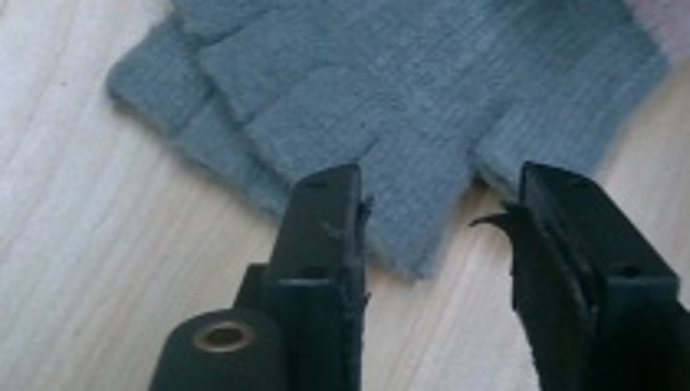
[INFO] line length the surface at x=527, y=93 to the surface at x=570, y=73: 1.4 cm
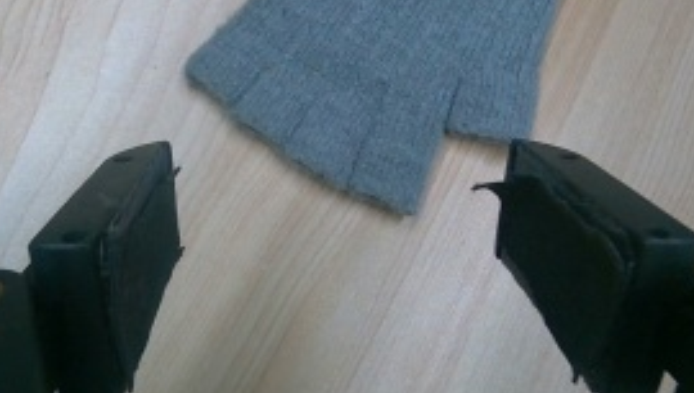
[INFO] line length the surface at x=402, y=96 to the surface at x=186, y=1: 8.6 cm
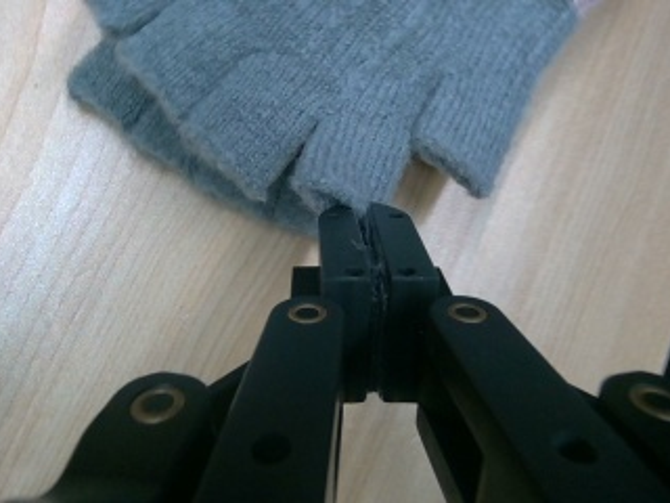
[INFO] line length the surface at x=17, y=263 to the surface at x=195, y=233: 4.9 cm
